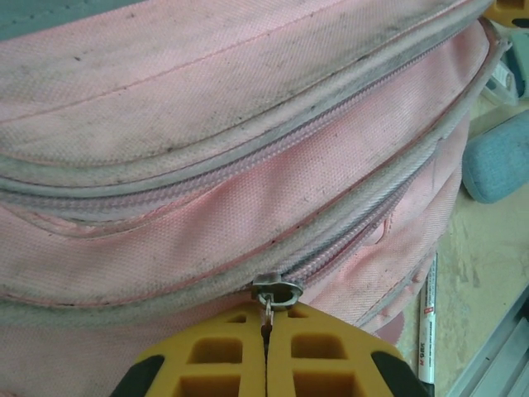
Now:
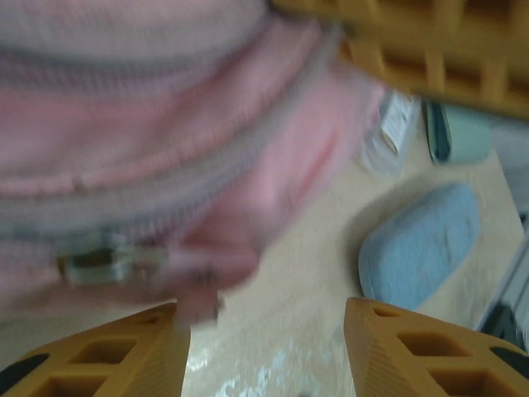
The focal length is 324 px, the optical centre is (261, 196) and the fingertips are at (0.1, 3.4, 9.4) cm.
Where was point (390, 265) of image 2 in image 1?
[484, 158]
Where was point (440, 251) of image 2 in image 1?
[524, 152]
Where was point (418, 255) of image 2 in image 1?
[506, 154]
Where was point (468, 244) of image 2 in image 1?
out of view
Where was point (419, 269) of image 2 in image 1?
[507, 163]
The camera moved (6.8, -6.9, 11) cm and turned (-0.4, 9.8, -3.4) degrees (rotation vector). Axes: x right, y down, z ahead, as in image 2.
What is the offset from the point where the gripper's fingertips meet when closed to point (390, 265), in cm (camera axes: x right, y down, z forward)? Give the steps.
Match in image 1: (484, 158)
Lens distortion: small
Corrected for the turn = (484, 158) rotated by (0.4, -9.8, 3.4) degrees = (412, 170)
Shift in y = 170 - 265 = -95 px
Pixels from centre = 170 - 196 = -26 px
Depth = (focal length × move down - pixels from centre × move ahead) / shift = (324 × (-6.9) - (-26) × 11) / (-95) = (-2235.6 - (-286)) / (-95) = -1949.6 / (-95) = 20.5 cm
Right of the camera = (x - centre x) × depth / focal length = (390 - 261) × 20.5 / 324 = 8.2 cm
Down from the camera = (y - centre y) × depth / focal length = (265 - 196) × 20.5 / 324 = 4.4 cm
From the fingertips = (right, down, depth) - fingertips = (8.2, 4.4, 20.5) - (0.1, 3.4, 9.4) = (8.1, 1.0, 11.1) cm
Between the fingers? no
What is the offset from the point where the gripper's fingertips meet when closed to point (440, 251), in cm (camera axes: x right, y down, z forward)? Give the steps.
Match in image 1: (524, 152)
Lens distortion: small
Corrected for the turn = (524, 152) rotated by (0.4, -9.8, 3.4) degrees = (445, 167)
Shift in y = 167 - 251 = -84 px
Pixels from centre = 167 - 196 = -29 px
Depth = (focal length × move down - pixels from centre × move ahead) / shift = (324 × (-6.9) - (-29) × 11) / (-84) = (-2235.6 - (-319)) / (-84) = -1916.6 / (-84) = 22.8 cm
Right of the camera ≈ 12.8 cm
Down from the camera ≈ 3.9 cm
From the fingertips = (right, down, depth) - fingertips = (12.8, 3.9, 22.8) - (0.1, 3.4, 9.4) = (12.7, 0.5, 13.4) cm
Between the fingers? no
